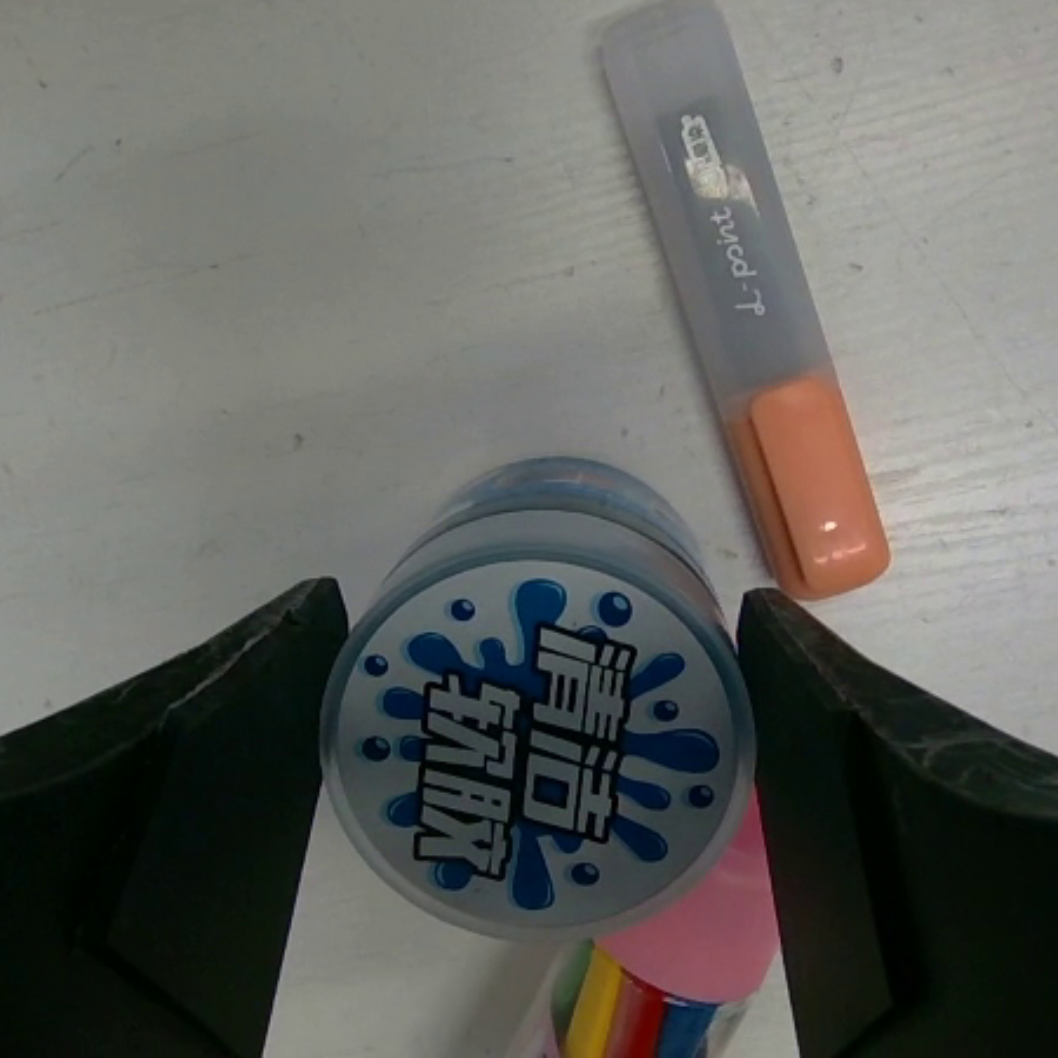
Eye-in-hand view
Which is closer: the orange highlighter, the round jar?
Answer:
The round jar.
Give your best guess for how wide the orange highlighter is.
Answer:
~2.5 cm.
Give me a length estimate for the orange highlighter.
Answer:
~11.8 cm.
